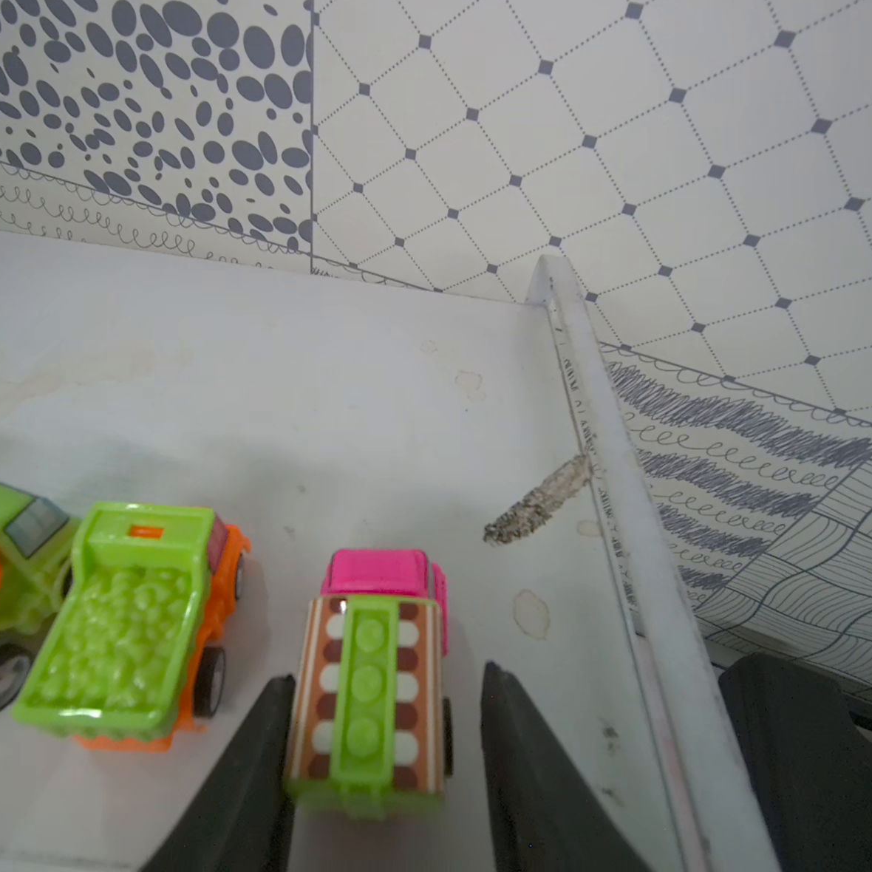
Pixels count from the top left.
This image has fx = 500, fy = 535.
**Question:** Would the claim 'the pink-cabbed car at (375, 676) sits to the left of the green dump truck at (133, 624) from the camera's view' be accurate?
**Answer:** No.

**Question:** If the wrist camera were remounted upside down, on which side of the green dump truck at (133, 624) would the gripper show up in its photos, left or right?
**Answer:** Left.

